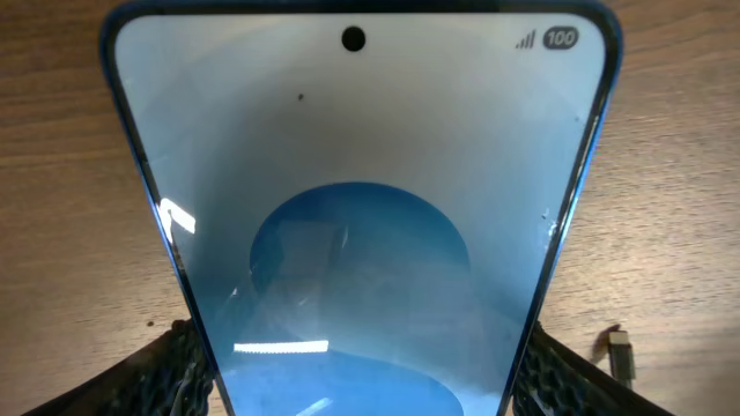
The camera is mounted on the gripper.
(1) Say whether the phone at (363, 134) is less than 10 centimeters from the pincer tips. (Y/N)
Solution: Y
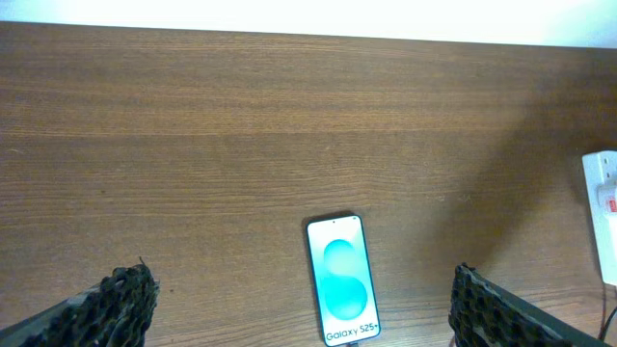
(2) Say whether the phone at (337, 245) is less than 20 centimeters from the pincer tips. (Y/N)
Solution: N
